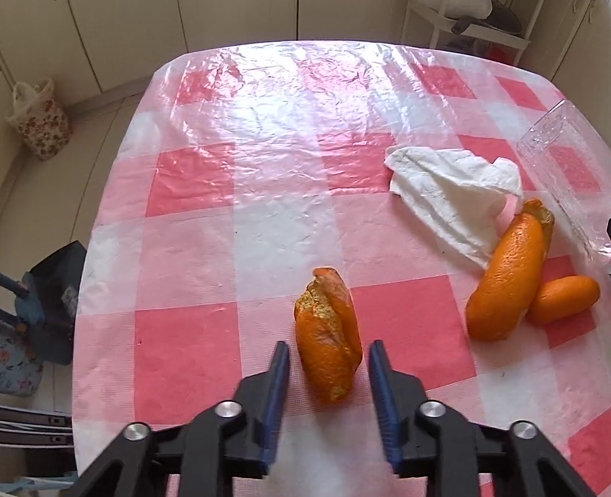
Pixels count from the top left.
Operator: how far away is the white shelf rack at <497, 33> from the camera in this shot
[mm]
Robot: 611
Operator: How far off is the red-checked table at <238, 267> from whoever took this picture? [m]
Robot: 0.154
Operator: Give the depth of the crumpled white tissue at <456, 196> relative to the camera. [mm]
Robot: 173
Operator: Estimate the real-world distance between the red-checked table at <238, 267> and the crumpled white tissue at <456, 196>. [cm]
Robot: 13.3
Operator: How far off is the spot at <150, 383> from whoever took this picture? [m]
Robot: 0.123
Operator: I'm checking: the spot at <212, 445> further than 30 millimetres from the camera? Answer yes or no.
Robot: yes
